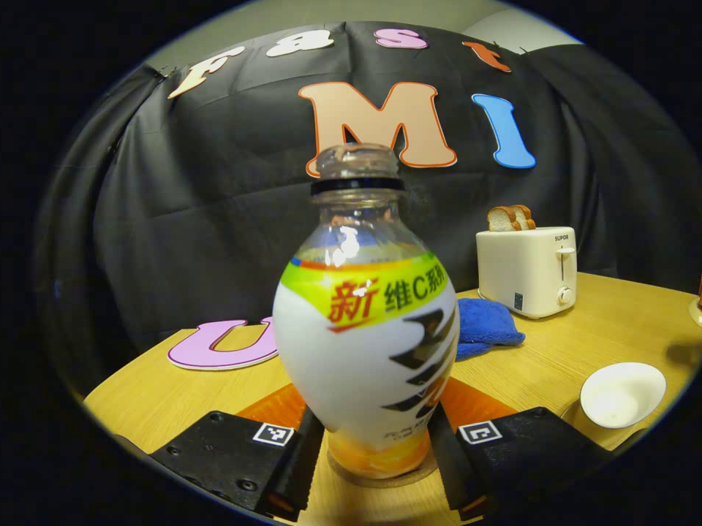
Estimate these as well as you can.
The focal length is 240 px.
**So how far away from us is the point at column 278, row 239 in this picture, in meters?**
~0.606m

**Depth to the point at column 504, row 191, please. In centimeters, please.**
~56.5cm

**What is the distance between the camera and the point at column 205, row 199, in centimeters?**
~58.3cm

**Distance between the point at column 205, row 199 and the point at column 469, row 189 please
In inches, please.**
~30.2in

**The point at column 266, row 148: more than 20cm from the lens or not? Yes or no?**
Yes

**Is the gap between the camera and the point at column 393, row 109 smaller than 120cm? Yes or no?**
Yes

